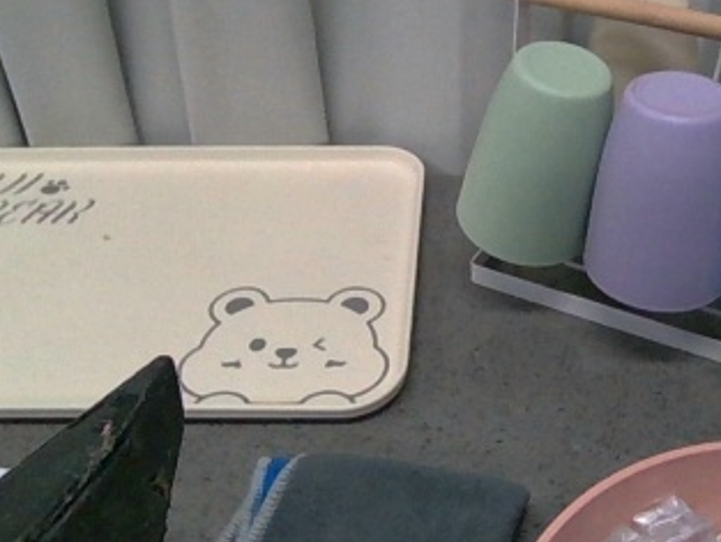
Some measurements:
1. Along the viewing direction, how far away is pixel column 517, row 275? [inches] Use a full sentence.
The distance between the lens and pixel column 517, row 275 is 21.9 in.
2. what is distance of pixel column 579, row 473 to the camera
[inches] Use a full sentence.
The depth at pixel column 579, row 473 is 17.7 in.
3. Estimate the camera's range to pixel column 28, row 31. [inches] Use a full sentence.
The photo places pixel column 28, row 31 at a depth of 25.4 in.
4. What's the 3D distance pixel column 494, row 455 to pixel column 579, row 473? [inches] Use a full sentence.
Going straight from pixel column 494, row 455 to pixel column 579, row 473 covers 1.7 in.
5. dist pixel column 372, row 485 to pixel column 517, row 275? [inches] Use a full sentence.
The vector from pixel column 372, row 485 to pixel column 517, row 275 has a length of 7.2 in.
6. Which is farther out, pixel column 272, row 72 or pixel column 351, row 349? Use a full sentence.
Between pixel column 272, row 72 and pixel column 351, row 349, the more distant from the lens is pixel column 272, row 72.
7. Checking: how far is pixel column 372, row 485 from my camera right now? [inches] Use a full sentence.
The distance between the lens and pixel column 372, row 485 is 16.9 in.
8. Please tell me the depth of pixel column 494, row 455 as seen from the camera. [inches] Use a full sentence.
The depth at pixel column 494, row 455 is 18.2 in.
